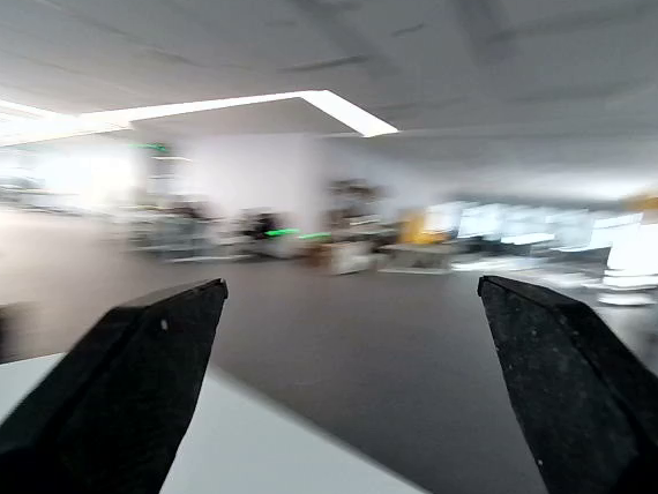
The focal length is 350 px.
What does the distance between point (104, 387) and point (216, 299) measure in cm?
4.2

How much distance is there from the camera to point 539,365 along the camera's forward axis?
68mm

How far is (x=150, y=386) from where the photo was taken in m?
0.066

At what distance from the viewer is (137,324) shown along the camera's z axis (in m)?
0.065

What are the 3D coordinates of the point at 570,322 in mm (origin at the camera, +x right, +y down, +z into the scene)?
(45, 14, 63)

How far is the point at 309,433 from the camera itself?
518 mm

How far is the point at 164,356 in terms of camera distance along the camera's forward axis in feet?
0.230

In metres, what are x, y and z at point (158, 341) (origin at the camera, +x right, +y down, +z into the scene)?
(-0.033, 0.019, 0.069)

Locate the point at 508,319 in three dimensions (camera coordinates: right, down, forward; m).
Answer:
(0.042, 0.017, 0.081)

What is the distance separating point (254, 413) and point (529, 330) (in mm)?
575

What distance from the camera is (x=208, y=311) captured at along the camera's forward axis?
0.091 metres

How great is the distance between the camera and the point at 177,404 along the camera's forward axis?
0.244 ft

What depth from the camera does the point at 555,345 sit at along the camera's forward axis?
6.4 centimetres

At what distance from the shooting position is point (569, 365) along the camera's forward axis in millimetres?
59

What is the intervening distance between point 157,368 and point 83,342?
1.3cm
